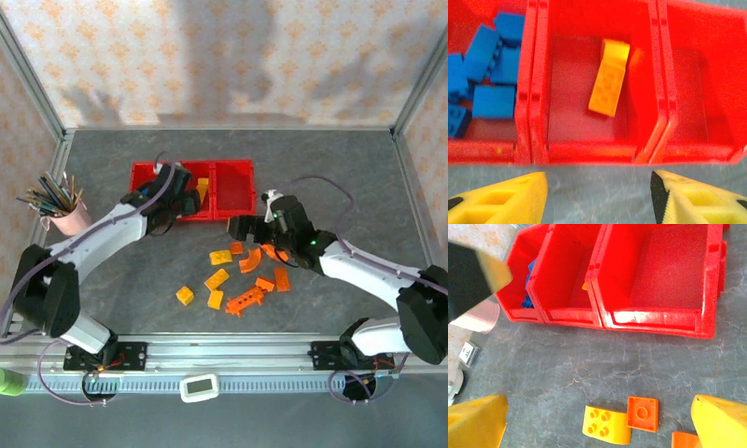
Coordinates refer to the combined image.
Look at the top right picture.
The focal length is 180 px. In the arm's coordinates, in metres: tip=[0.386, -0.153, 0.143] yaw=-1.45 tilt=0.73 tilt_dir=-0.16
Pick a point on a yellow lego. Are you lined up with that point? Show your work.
Yellow lego: pixel (609, 77)
Going straight down, the gripper lands at: (572, 167)
Error right in the image ≈ 0.040 m
Error up in the image ≈ 0.107 m
Image right, in the arm's axes = (cos(yaw), sin(yaw)) = (cos(-1.45), sin(-1.45)) = (0.121, -0.993)
Image up, in the arm's axes = (-sin(yaw), cos(yaw)) = (0.993, 0.121)
Move = error right * image right + error up * image up = 0.040 * (0.121, -0.993) + 0.107 * (0.993, 0.121) = (0.111, -0.027) m
Goal = tip + move = (0.386, -0.153) + (0.111, -0.027) = (0.497, -0.180) m
Distance to move = sqrt(0.111^2 + (-0.027)^2) = 0.114 m
Lined up (within 0.02 m)? 0.114 >= 0.02, so no
